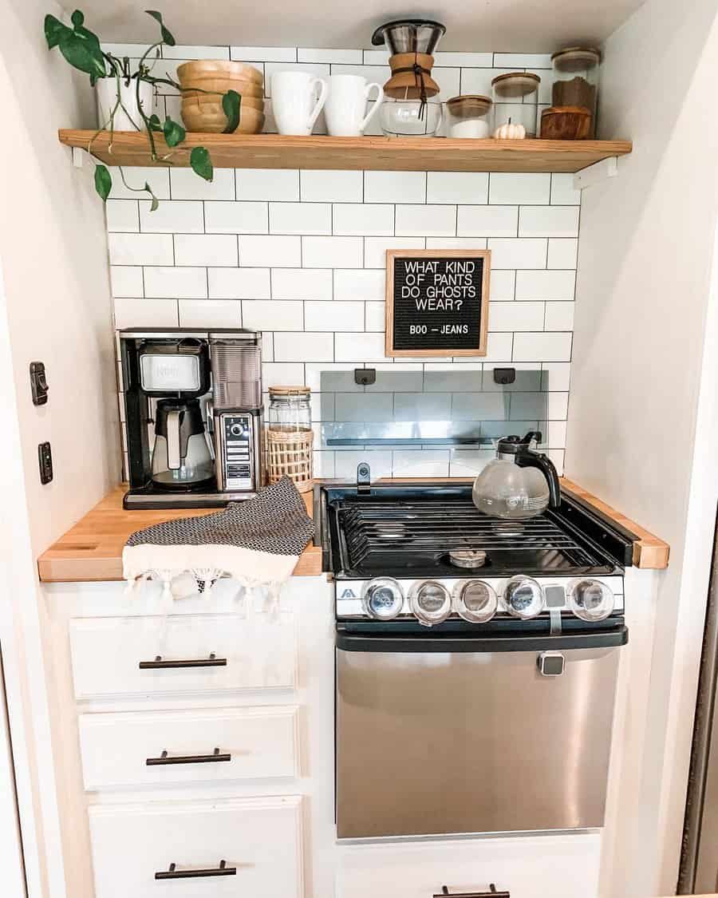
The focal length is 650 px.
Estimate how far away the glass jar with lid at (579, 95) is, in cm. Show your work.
Endpoints: (593, 47), (586, 138)
Actual span ≈ 22.4 cm
Span in pixels = √((593 - 586)² + (138 - 47)²) = 91 px
Distance = focal length · actual span / span in pixels = 650 · 22.4 / 91 = 160.0 cm
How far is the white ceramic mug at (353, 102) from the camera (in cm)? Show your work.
Endpoints: (353, 75), (353, 137)
Actual span ≈ 14.1 cm
Span in pixels = 137 - 75 = 62 px
Distance = focal length · actual span / span in pixels = 650 · 14.1 / 62 = 147.8 cm
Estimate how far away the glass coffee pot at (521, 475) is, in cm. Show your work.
Endpoints: (516, 436), (516, 520)
Actual span ≈ 19.9 cm
Span in pixels = 520 - 436 = 84 px
Distance = focal length · actual span / span in pixels = 650 · 19.9 / 84 = 154.0 cm
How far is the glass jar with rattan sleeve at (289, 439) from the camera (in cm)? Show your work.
Endpoints: (300, 386), (300, 491)
Actual span ≈ 28.2 cm
Span in pixels = 491 - 386 = 105 px
Distance = focal length · actual span / span in pixels = 650 · 28.2 / 105 = 174.6 cm
